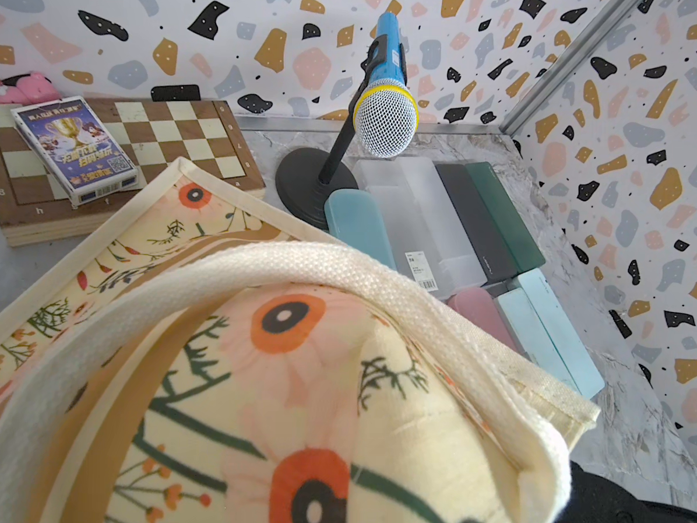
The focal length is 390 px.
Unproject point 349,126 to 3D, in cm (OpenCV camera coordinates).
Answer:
(0.2, -13.6, 44.4)

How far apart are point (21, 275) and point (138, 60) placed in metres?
0.244

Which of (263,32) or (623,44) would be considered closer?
(263,32)

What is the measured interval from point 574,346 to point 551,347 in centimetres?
5.3

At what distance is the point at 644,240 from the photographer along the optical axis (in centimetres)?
68.8

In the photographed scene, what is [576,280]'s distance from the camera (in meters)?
0.707

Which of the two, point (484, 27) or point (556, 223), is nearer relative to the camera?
point (484, 27)

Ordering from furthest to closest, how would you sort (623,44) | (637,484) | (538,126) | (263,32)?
(538,126)
(623,44)
(637,484)
(263,32)

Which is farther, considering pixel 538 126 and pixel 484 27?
pixel 538 126

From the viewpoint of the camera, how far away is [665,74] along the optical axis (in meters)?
0.643

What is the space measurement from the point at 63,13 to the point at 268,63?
20.7 centimetres

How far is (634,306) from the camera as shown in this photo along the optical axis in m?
0.710

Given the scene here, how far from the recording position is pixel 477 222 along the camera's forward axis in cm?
60.4

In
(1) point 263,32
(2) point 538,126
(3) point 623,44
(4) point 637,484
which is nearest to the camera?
(1) point 263,32

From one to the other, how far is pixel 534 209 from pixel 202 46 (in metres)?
0.606

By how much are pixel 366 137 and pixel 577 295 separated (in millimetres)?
559

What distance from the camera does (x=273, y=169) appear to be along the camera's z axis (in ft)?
1.689

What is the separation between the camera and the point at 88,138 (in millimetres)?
374

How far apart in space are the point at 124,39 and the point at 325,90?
0.841ft

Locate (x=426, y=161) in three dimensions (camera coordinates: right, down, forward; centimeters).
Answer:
(12.3, -14.2, 62.4)

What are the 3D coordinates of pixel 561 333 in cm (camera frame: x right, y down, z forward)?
(32.4, 10.5, 57.9)

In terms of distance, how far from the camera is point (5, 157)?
356 millimetres

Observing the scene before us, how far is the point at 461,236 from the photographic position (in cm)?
57.8
